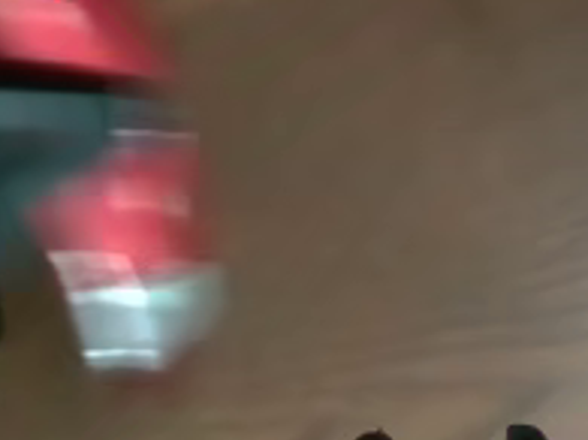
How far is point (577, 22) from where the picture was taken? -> 11.9 inches
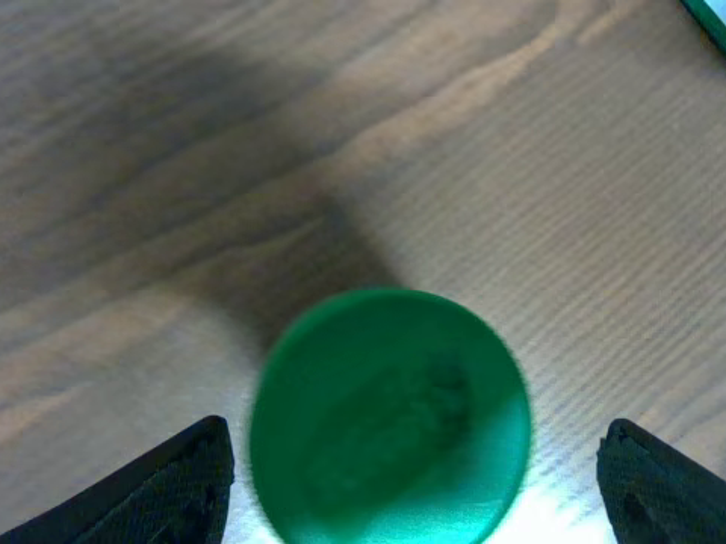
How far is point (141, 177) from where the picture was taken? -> 7.4 inches
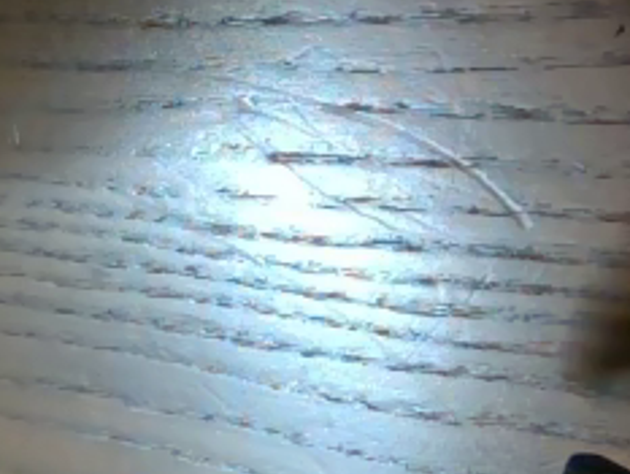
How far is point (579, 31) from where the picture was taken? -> 3.6 inches
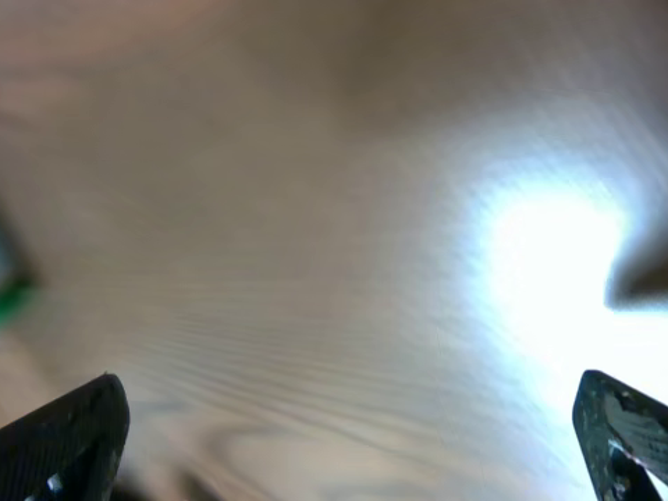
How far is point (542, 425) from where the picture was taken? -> 5.2 inches
